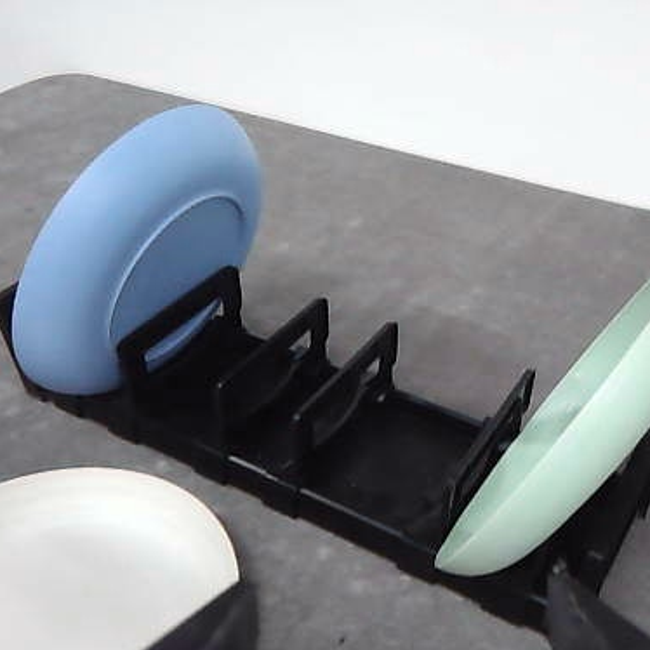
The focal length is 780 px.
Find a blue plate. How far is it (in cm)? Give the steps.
Pixel: (164, 207)
Edges: (17, 360), (245, 135)
Size in pixels = sqrt((245 - 17)**2 + (360 - 135)**2) = 320 px
Physical size ~ 17.9 cm
Depth = focal length * physical size / size in pixels = 780 * 17.9 / 320 = 43.6 cm
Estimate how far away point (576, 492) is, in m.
0.30
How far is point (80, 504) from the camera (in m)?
0.45
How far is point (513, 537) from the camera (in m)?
0.32
